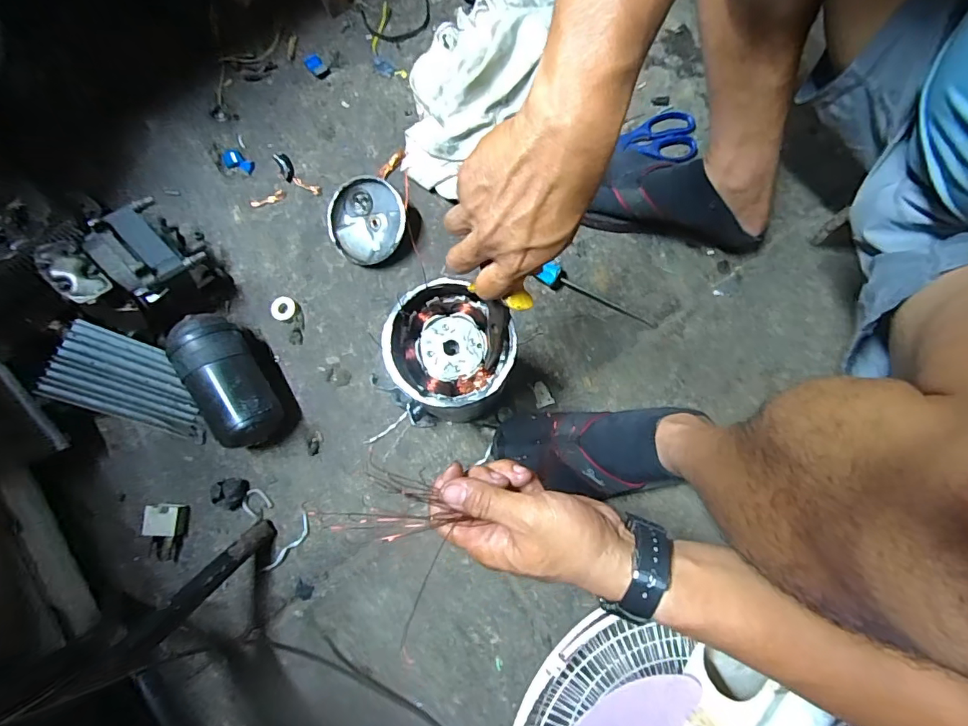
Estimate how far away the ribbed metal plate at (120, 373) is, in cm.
57.0
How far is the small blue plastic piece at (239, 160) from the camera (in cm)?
67.6
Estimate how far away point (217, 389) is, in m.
0.529
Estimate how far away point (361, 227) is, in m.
0.605
